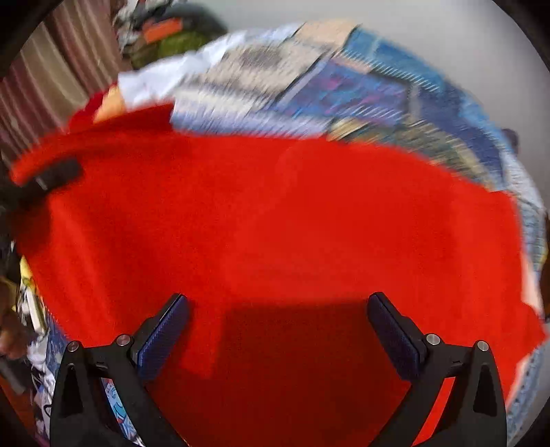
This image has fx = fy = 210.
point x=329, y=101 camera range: 26 cm
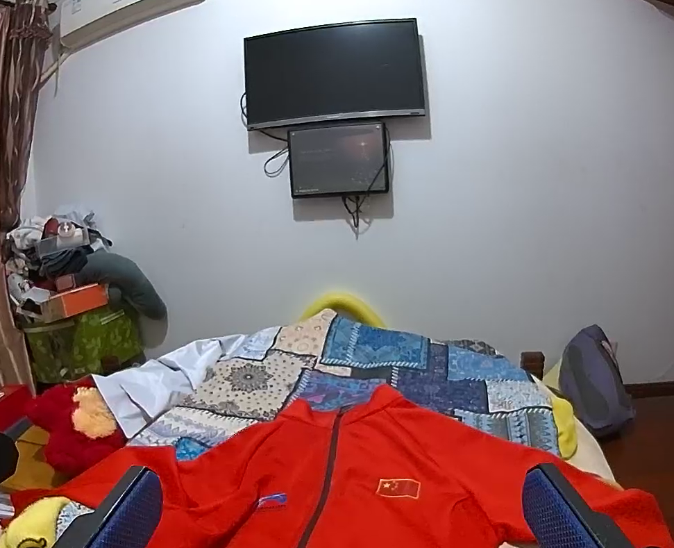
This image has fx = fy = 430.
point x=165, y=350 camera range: 206 cm
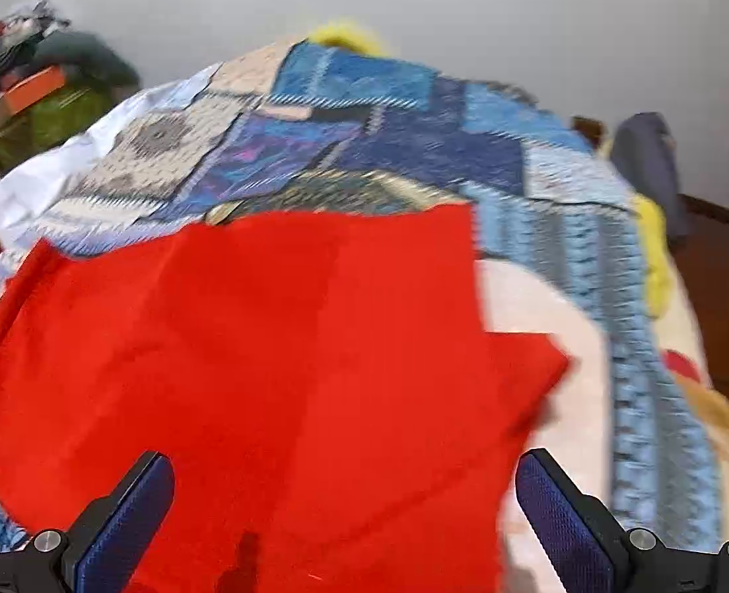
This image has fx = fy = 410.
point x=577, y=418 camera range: 20 cm
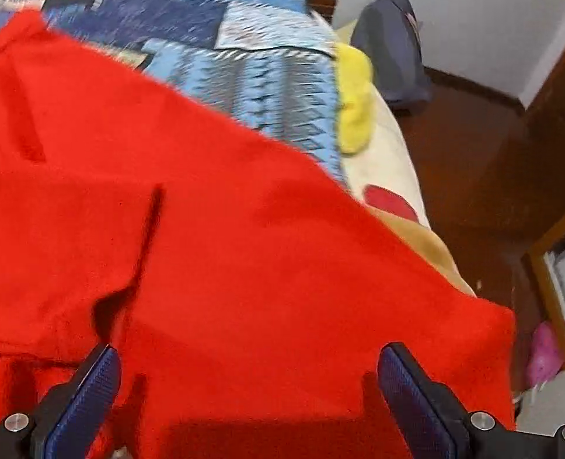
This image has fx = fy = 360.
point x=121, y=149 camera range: 20 cm
